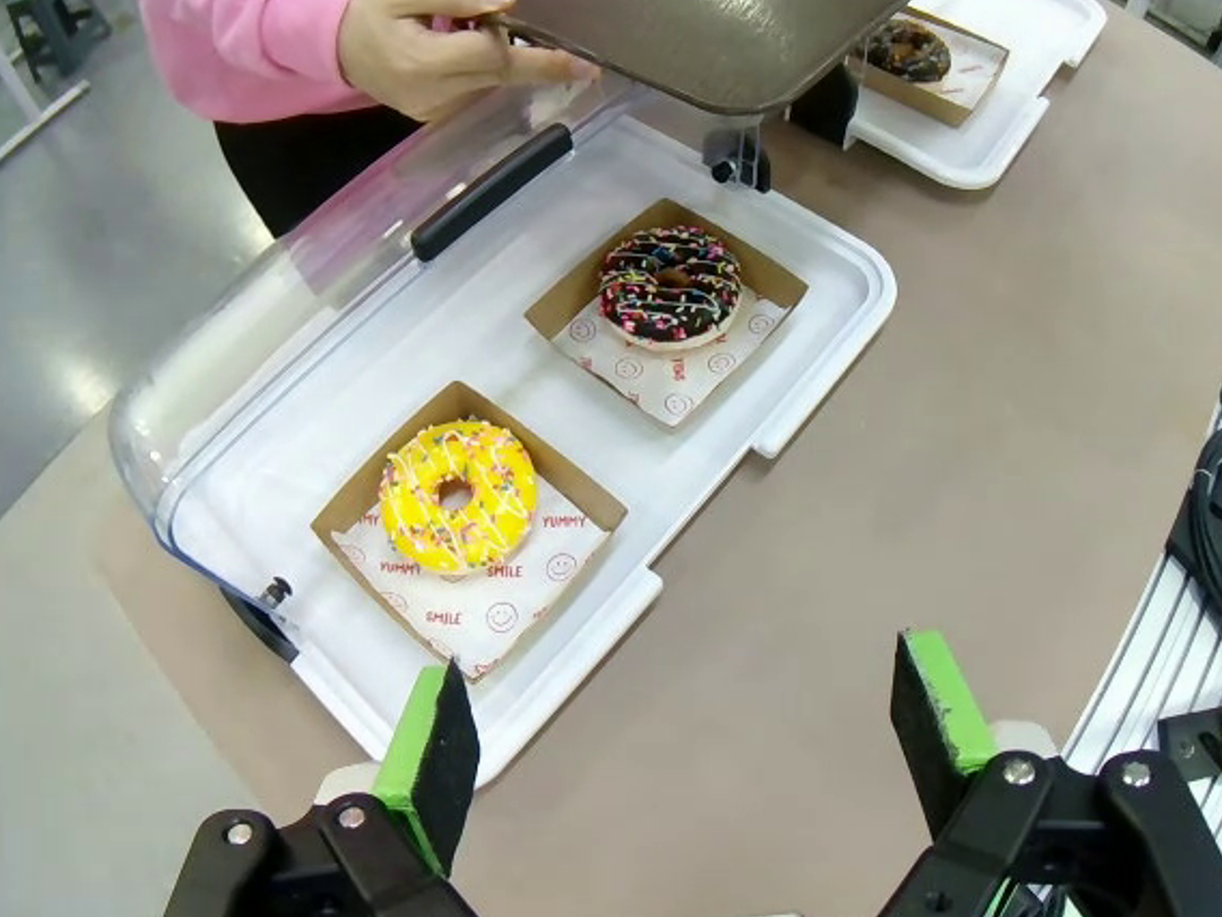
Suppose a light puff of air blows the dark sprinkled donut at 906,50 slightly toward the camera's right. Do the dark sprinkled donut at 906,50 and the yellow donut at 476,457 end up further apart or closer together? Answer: further apart
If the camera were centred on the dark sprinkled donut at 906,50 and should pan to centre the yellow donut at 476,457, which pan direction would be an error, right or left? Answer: right
